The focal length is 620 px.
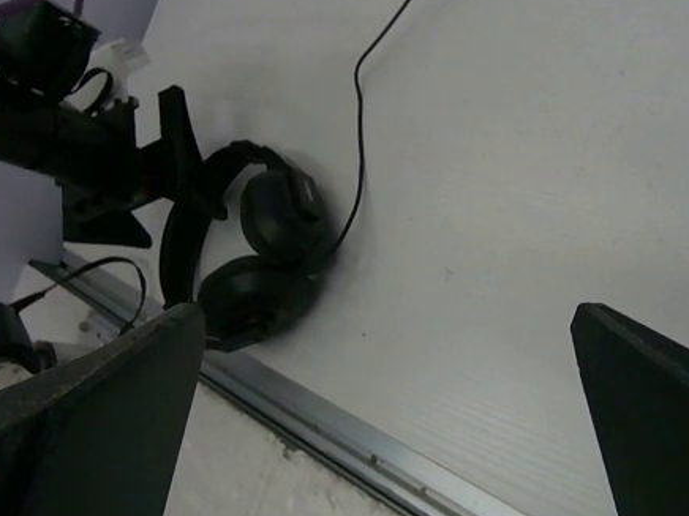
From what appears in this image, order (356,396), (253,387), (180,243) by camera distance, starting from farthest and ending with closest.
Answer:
1. (180,243)
2. (253,387)
3. (356,396)

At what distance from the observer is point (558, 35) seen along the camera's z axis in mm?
398

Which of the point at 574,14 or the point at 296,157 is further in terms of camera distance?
the point at 296,157

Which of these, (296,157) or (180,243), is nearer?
(296,157)

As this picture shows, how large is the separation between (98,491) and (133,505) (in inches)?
0.58

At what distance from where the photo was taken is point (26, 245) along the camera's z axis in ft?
2.673

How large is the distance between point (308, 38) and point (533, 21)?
0.231 meters

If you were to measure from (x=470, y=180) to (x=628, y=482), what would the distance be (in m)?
0.320

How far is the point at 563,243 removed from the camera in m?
0.366

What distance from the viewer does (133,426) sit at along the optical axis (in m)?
0.114

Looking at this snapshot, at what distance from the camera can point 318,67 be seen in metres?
0.553

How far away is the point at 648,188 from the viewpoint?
0.338m

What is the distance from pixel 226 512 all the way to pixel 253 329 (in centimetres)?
14.5

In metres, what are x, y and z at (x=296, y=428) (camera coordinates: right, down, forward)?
(-0.035, 0.126, 0.473)

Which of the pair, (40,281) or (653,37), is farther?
(40,281)

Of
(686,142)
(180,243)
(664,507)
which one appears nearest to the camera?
(664,507)

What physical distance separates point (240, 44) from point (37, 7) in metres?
0.257

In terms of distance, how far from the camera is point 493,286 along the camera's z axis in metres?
0.390

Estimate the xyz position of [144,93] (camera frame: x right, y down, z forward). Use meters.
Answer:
(-0.239, -0.198, 0.754)

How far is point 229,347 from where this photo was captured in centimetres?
48.5

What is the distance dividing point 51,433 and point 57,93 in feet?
1.345

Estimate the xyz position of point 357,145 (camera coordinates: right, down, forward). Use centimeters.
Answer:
(1.1, -9.1, 49.7)

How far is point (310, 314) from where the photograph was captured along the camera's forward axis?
49.1 cm
